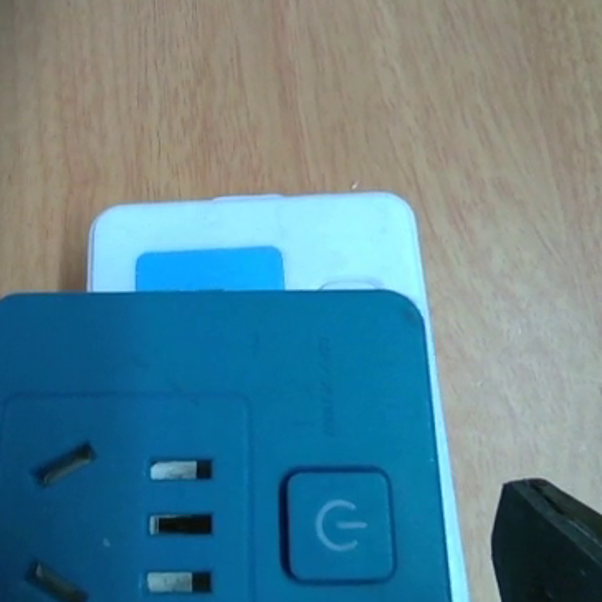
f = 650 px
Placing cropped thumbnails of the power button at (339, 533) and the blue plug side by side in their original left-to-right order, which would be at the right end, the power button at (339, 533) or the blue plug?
the power button
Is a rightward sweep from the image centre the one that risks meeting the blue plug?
no
